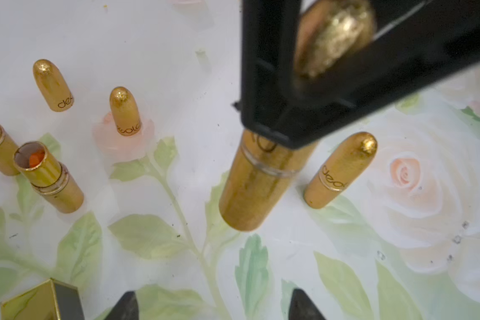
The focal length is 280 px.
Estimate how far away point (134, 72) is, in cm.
25.9
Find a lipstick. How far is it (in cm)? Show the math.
Location: (49, 177)
Opposite edges: (35, 191), (62, 164)
Size in the image = √((62 - 35)² + (191 - 164)²) = 38 px
True size ≈ 2.1 cm
Depth = focal length × true size / size in the image = 280 × 2.1 / 38 = 15.5 cm
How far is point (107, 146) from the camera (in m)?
0.220
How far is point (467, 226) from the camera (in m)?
0.213
